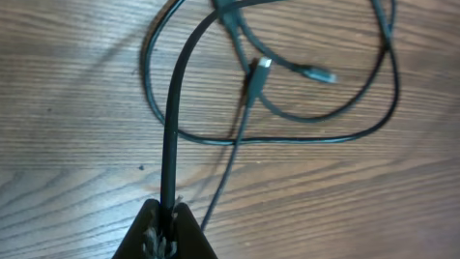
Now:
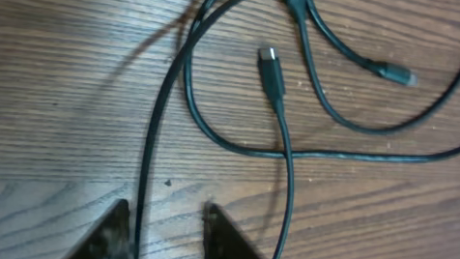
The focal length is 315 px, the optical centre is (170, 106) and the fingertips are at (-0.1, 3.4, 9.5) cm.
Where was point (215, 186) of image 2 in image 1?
[180, 169]
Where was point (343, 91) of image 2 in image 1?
[278, 89]
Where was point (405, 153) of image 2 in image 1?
[337, 136]
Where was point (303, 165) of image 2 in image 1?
[251, 150]
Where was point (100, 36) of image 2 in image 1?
[81, 57]
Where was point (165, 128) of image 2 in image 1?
[136, 124]
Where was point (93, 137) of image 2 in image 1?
[80, 133]
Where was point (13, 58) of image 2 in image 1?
[17, 76]
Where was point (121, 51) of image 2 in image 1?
[98, 67]
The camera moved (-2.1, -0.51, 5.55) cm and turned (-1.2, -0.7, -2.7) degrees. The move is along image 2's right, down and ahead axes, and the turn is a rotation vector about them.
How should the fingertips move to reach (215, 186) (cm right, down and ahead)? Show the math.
Same point in image 1: (180, 169)
Lens distortion: small
With the camera's turn undone = (180, 169) rotated by (1.2, 0.7, 2.7) degrees = (181, 163)
Disparity in x = 181 - 215 = -34 px
Pixels from centre = 181 - 170 = 11 px
Depth = (focal length * move right - pixels from centre * move ahead) / disparity = (315 * (-2.1) - 11 * 5.55) / (-34) = (-661.5 - 61.05) / (-34) = -722.55 / (-34) = 21.3 cm
Right of the camera = (x - centre x) * depth / focal length = (215 - 170) * 21.3 / 315 = 3.0 cm
Down from the camera = (y - centre y) * depth / focal length = (186 - 106) * 21.3 / 315 = 5.4 cm
From the fingertips = (right, down, depth) - fingertips = (3.0, 5.4, 21.3) - (-0.1, 3.4, 9.5) = (3.1, 2.0, 11.8) cm
Would the fingertips close on that exact spot? no
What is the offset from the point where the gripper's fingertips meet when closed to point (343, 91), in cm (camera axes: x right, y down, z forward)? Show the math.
Same point in image 1: (278, 89)
Lens distortion: small
With the camera's turn undone = (278, 89) rotated by (1.2, 0.7, 2.7) degrees = (283, 88)
Disparity in x = 283 - 343 = -60 px
Pixels from centre = 283 - 170 = 113 px
Depth = (focal length * move right - pixels from centre * move ahead) / disparity = (315 * (-2.1) - 113 * 5.55) / (-60) = (-661.5 - 627.15) / (-60) = -1288.65 / (-60) = 21.5 cm
Right of the camera = (x - centre x) * depth / focal length = (343 - 170) * 21.5 / 315 = 11.8 cm
Down from the camera = (y - centre y) * depth / focal length = (91 - 106) * 21.5 / 315 = -1.0 cm
From the fingertips = (right, down, depth) - fingertips = (11.8, -1.0, 21.5) - (-0.1, 3.4, 9.5) = (11.9, -4.4, 12.0) cm
Would the fingertips close on that exact spot? no
